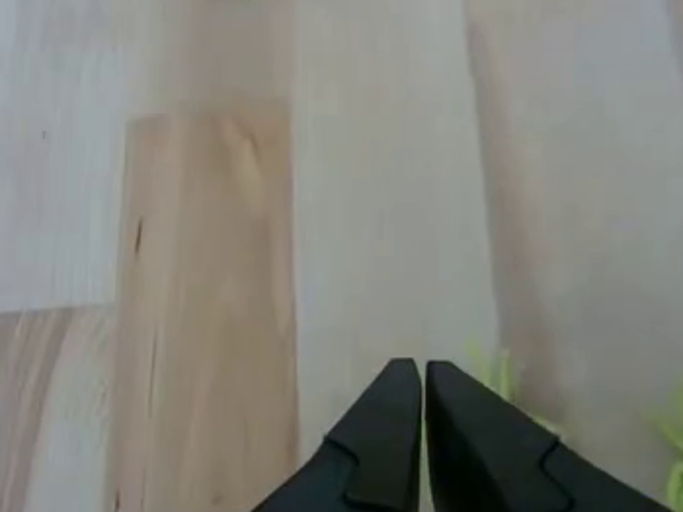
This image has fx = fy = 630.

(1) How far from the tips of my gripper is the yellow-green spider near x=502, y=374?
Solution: Measured at the fingertips, my distance to the yellow-green spider near x=502, y=374 is 0.025 m.
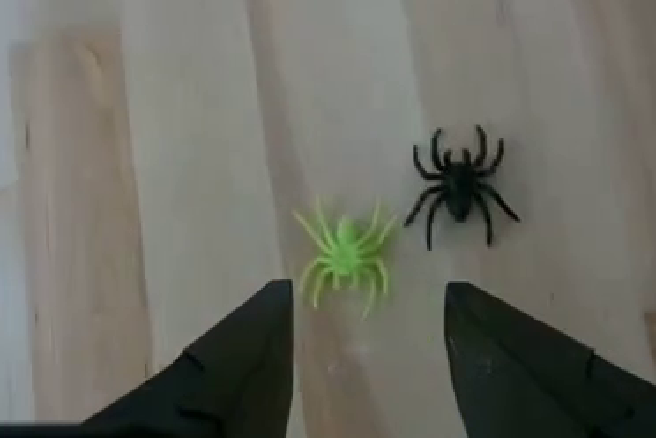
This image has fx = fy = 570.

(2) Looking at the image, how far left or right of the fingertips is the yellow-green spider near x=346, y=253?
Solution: Relative to the jaws, the side-to-side position of the yellow-green spider near x=346, y=253 is 0.003 m to the left.
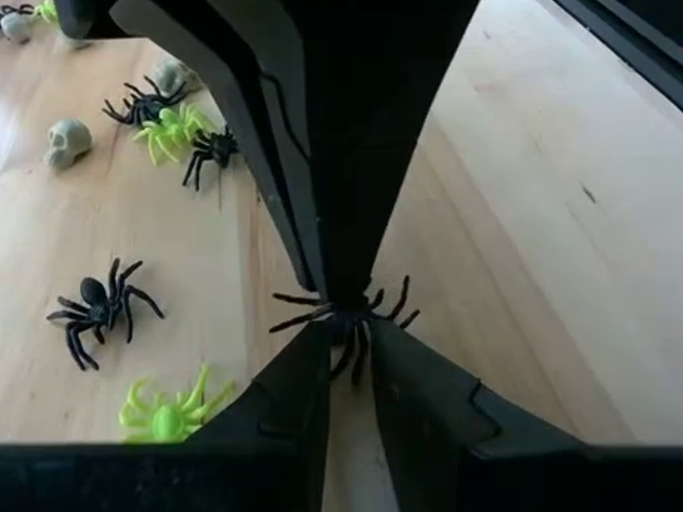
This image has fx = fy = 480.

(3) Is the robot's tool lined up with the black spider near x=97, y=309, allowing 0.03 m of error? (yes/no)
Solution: No
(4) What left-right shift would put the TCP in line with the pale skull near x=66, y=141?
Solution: The lateral move that lines the hand up with the pale skull near x=66, y=141 is 0.097 m to the left.
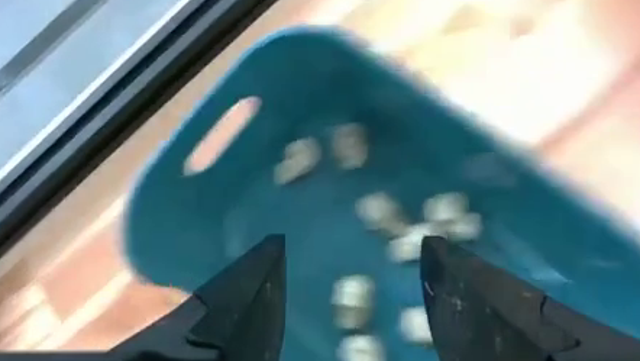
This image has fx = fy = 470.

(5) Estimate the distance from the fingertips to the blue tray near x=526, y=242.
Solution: The straight-line distance between the gripper tips and the blue tray near x=526, y=242 is 0.088 m.
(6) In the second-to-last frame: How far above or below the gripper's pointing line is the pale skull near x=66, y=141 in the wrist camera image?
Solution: In the wrist camera image, the vertical offset of the pale skull near x=66, y=141 from the gripper's pointing line is 0.037 m up.
